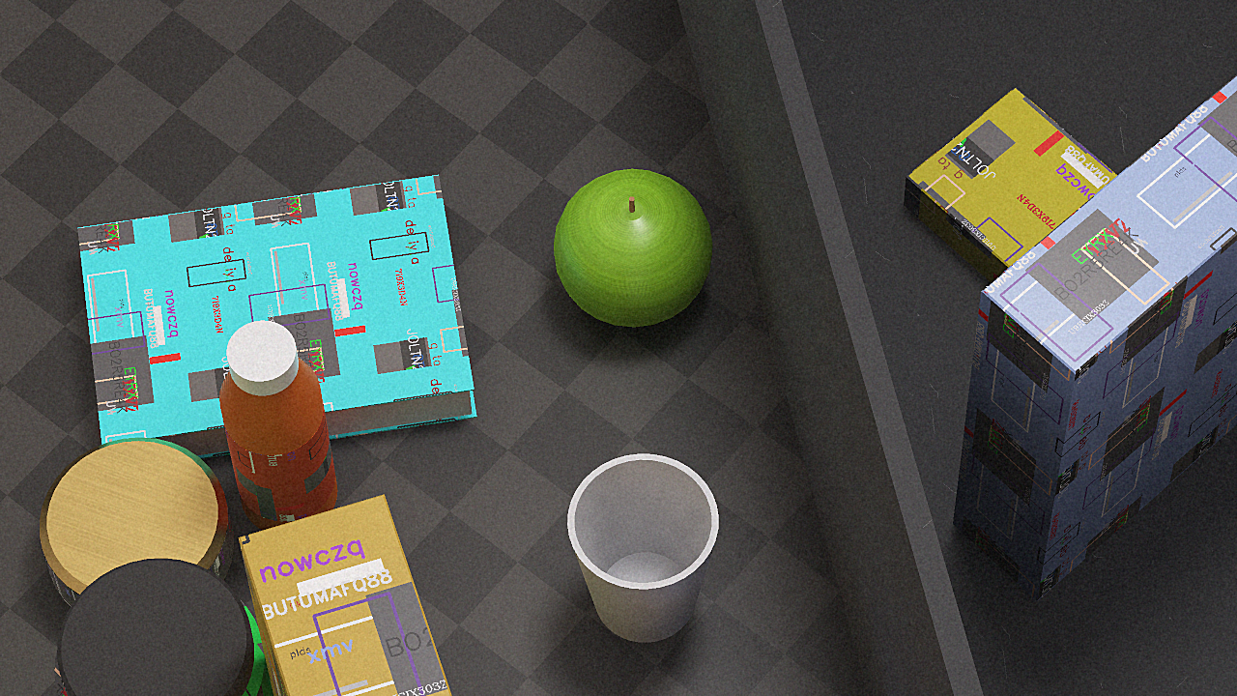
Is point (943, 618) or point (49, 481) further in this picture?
point (49, 481)

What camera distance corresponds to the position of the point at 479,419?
1882mm

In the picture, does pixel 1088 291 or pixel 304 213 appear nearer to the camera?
pixel 1088 291

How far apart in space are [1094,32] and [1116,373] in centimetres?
33.9

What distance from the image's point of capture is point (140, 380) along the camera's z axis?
1864mm

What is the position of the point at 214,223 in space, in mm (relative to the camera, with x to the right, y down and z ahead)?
(-190, -58, 1904)

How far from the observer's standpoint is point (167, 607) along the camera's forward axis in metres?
1.686

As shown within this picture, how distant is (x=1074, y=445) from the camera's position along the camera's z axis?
1706 mm

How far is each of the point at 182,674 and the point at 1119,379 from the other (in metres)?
0.407

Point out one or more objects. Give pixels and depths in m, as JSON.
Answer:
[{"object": "book", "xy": [296, 274], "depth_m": 1.890}, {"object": "can", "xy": [132, 512], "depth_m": 1.822}]

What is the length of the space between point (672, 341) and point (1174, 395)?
0.257m

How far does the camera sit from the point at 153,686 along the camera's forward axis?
5.474 feet

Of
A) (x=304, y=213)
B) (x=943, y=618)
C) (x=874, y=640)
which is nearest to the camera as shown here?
(x=943, y=618)

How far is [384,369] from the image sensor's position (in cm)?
186.4

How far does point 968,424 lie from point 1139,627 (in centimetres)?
13.8

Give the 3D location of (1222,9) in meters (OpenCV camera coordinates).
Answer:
(0.295, -0.165, 1.982)

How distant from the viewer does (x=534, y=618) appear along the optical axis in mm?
1832

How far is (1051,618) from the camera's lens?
1824 mm
